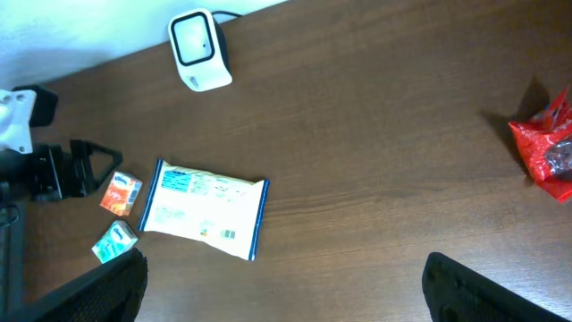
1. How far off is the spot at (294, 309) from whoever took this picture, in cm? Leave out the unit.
48
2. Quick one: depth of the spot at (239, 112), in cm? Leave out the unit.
56
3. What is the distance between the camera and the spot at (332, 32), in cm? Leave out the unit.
54
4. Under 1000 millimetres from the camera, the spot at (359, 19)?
Yes.
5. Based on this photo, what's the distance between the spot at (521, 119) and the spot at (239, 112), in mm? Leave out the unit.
469
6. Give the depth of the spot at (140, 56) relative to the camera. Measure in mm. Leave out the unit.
645
